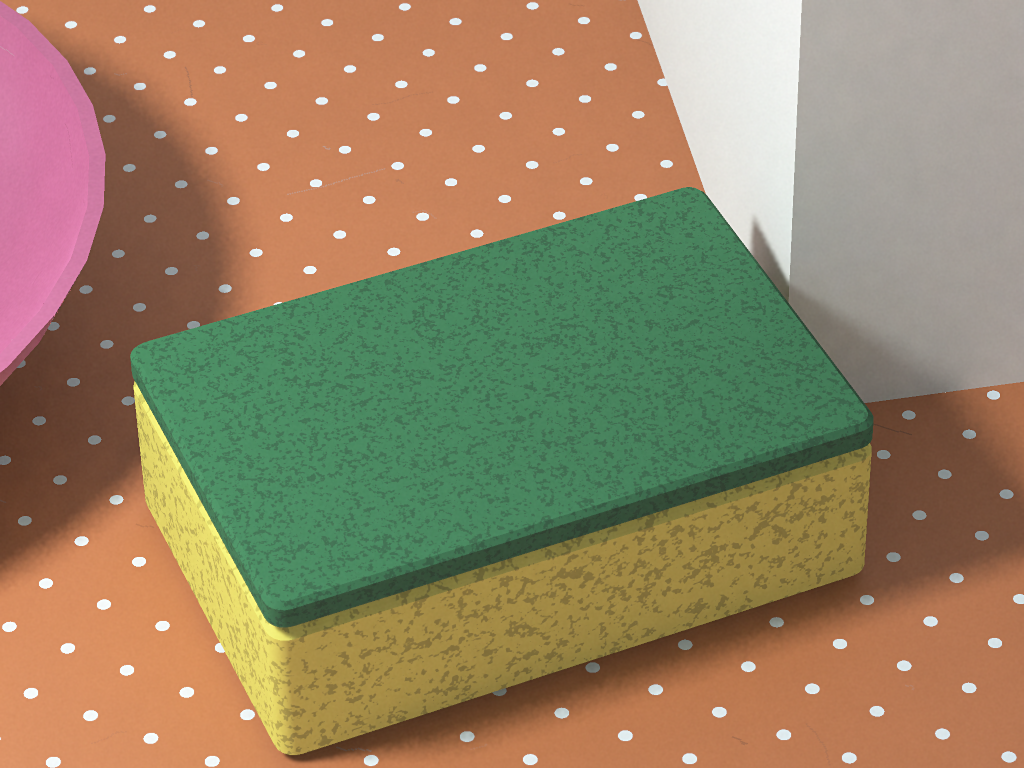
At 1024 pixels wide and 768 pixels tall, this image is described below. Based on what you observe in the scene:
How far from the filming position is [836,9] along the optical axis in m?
0.655

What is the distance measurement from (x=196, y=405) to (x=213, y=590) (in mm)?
32

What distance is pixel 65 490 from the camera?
2.304ft

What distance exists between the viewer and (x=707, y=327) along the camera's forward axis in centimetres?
67.6

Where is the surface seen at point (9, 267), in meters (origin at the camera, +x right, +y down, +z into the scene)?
(-0.094, -0.022, 0.725)

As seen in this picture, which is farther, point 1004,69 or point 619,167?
point 619,167

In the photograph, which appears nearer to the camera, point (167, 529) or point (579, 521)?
point (579, 521)

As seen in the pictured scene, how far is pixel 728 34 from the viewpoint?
2.361ft

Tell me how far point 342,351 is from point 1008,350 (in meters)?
0.128

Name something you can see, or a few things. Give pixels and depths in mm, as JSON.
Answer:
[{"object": "sponge", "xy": [499, 465], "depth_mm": 651}]

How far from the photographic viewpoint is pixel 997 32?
26.17 inches

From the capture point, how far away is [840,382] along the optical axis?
665 mm

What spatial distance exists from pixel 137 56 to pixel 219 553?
18.1 cm

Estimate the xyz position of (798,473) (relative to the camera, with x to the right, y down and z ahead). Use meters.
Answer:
(0.049, 0.015, 0.659)

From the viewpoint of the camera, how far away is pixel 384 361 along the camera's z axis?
0.671 m

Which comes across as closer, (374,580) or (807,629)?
(374,580)

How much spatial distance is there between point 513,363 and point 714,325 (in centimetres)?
3.6

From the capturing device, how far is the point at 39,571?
68.7 centimetres
